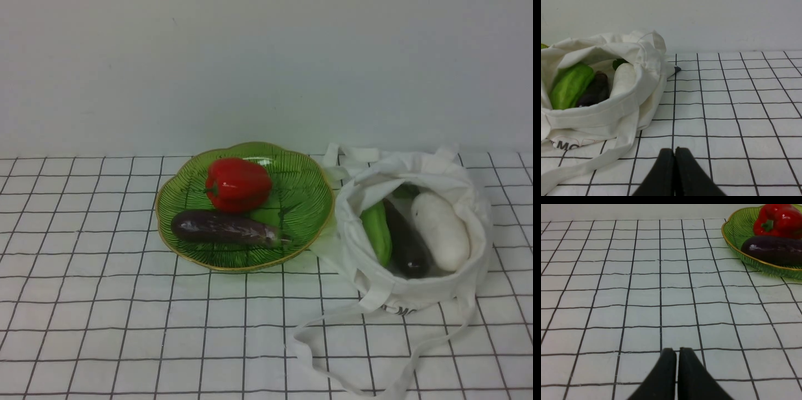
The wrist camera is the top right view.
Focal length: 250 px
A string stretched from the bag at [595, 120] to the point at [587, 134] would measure 1.5 in.
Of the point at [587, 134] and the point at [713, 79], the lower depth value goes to the point at [587, 134].
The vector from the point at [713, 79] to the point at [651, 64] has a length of 5.8 in.
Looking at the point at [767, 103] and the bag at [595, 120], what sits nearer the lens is the bag at [595, 120].
